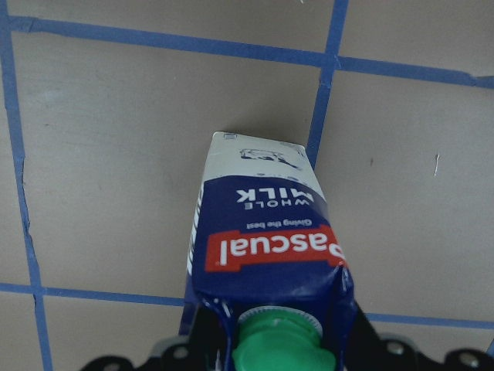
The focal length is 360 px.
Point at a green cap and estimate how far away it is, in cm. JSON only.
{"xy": [279, 344], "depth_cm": 11.9}
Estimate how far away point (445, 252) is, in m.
0.334
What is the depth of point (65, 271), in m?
0.339
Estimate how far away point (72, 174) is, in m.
0.299
